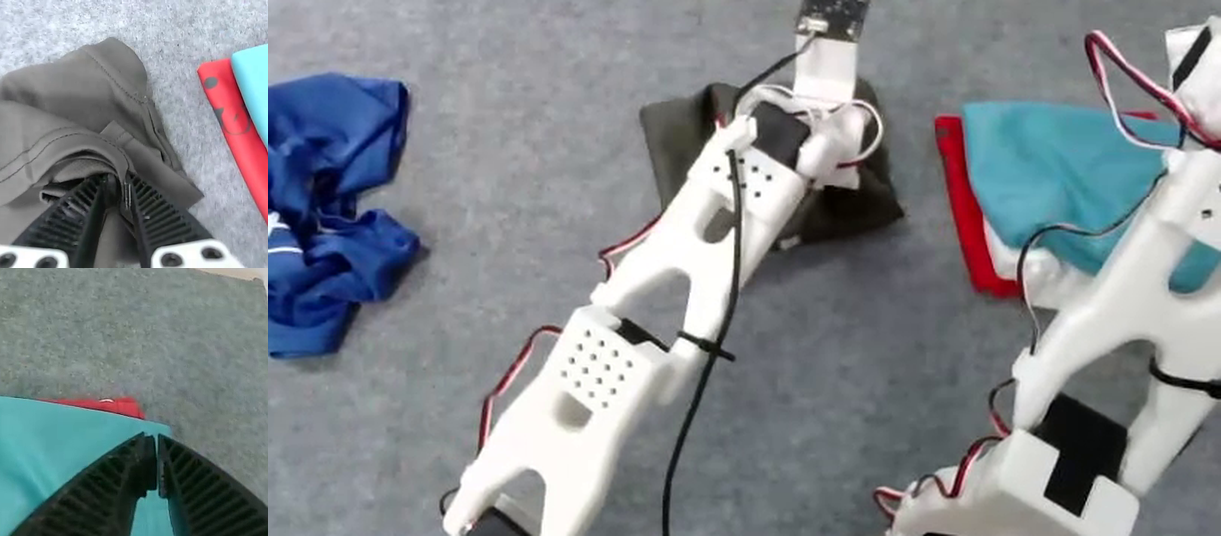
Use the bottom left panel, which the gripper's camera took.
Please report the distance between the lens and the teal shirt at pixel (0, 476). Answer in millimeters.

About 282 mm.

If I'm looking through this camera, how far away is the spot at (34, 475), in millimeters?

About 290 mm.

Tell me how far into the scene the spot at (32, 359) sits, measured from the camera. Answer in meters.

About 0.373 m.

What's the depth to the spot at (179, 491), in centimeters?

About 10.5 cm.

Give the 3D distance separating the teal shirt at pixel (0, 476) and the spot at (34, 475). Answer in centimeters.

About 2.1 cm.

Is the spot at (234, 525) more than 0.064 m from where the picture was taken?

Yes.

